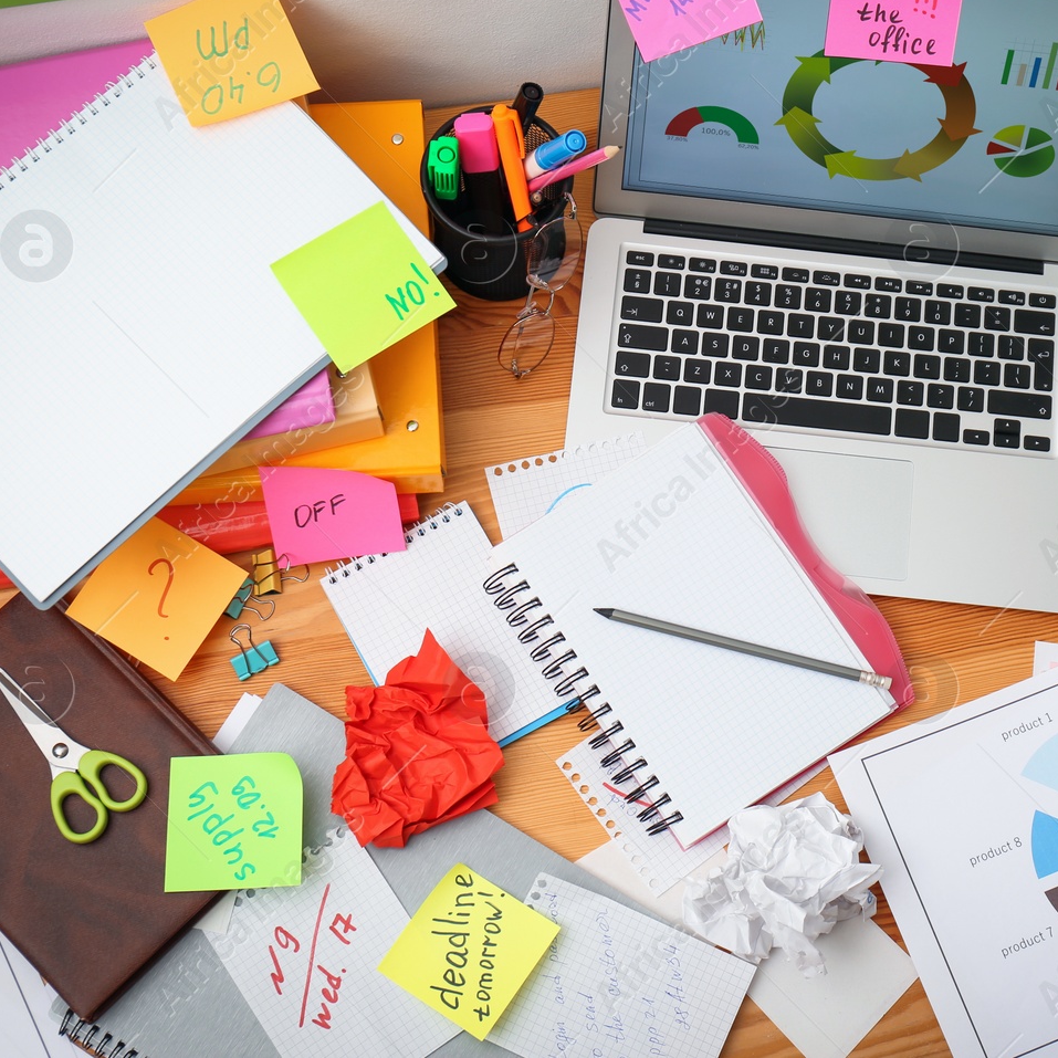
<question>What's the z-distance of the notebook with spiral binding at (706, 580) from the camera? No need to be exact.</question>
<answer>87 centimeters.</answer>
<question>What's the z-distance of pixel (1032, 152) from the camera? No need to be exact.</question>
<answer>88 centimeters.</answer>
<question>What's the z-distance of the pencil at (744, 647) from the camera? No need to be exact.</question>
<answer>85 centimeters.</answer>
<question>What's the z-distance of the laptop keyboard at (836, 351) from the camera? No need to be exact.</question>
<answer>90 centimeters.</answer>
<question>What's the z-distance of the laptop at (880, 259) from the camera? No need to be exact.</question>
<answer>91 centimeters.</answer>
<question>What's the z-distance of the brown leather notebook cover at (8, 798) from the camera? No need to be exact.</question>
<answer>82 centimeters.</answer>
